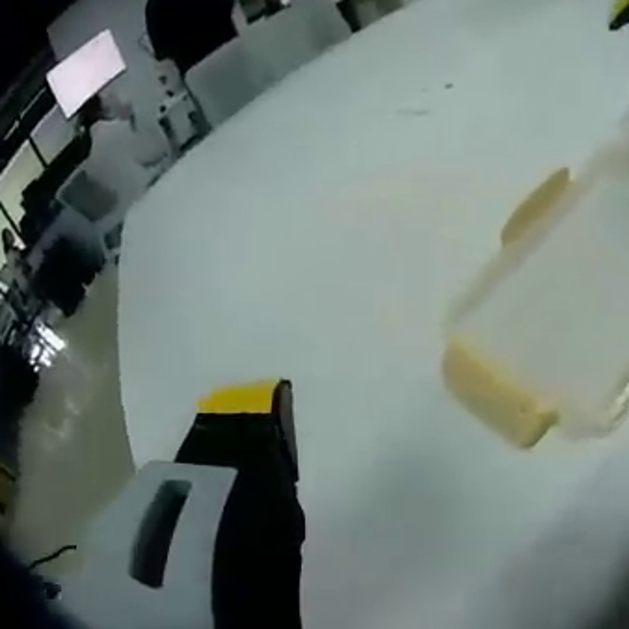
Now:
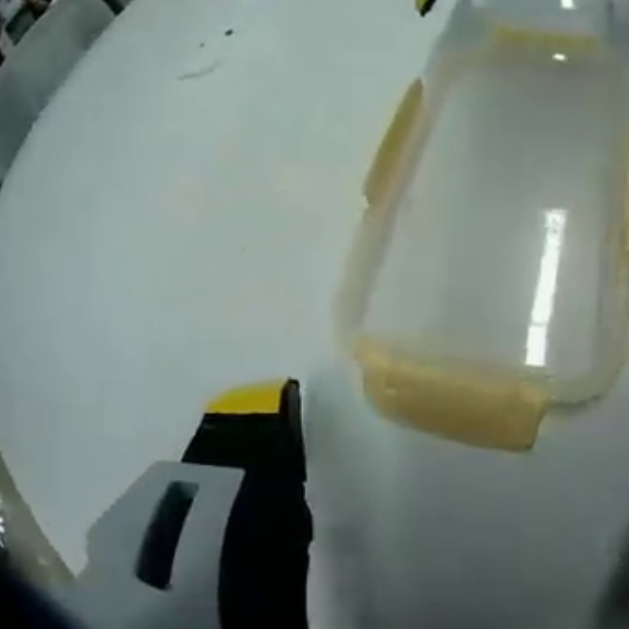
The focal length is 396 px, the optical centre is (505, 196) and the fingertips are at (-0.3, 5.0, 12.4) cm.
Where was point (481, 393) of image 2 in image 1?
[509, 390]
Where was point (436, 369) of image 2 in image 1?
[488, 363]
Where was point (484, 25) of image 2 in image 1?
out of view
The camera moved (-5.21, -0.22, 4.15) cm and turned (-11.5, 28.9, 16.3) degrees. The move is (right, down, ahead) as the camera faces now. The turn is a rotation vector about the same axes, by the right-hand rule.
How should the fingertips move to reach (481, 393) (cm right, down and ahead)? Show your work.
Match in image 1: (509, 390)
Lens distortion: too large to triangulate
Estimated depth ~ 12.0 cm
Right of the camera ~ -0.8 cm
Down from the camera ~ 6.6 cm
From the fingertips = (right, down, depth) - fingertips = (-0.8, 6.6, 12.0) - (-0.3, 5.0, 12.4) = (-0.5, 1.6, -0.4) cm
Between the fingers? maybe
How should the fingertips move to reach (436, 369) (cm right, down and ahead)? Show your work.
Match in image 1: (488, 363)
Lens distortion: too large to triangulate
Estimated depth ~ 13.0 cm
Right of the camera ~ -2.5 cm
Down from the camera ~ 6.2 cm
From the fingertips = (right, down, depth) - fingertips = (-2.5, 6.2, 13.0) - (-0.3, 5.0, 12.4) = (-2.2, 1.2, 0.6) cm
Between the fingers? maybe
